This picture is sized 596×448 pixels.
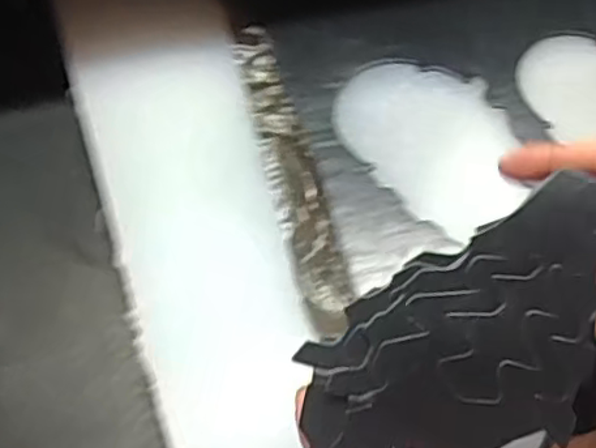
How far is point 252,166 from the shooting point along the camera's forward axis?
0.456 m

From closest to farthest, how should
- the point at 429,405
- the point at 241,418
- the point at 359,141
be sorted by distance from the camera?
the point at 429,405, the point at 241,418, the point at 359,141

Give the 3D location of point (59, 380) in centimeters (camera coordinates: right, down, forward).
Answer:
(-11.9, 8.4, 43.0)

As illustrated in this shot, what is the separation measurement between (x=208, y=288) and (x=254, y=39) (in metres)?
0.174

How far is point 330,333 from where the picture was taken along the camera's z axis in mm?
399

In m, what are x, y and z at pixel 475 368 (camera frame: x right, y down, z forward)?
(0.076, 0.063, 0.311)

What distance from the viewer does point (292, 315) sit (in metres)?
0.413

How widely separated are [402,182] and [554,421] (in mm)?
191

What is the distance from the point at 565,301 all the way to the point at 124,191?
0.260 m

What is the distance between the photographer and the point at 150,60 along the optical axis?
50.3 centimetres

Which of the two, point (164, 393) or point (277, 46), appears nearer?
point (164, 393)

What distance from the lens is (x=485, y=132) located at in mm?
457

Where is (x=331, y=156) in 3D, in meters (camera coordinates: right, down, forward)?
(0.023, -0.040, 0.459)

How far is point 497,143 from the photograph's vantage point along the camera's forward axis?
453 mm

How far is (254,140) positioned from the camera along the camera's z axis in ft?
1.519

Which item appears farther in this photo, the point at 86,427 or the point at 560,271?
the point at 86,427

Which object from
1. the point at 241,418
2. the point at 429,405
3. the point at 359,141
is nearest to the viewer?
the point at 429,405

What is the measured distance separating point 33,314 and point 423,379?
0.236 metres

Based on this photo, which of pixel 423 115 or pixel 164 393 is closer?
pixel 164 393

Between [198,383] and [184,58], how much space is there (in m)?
0.213

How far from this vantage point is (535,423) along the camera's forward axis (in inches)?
11.84

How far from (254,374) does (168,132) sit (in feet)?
0.518

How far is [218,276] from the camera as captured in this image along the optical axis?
427 millimetres
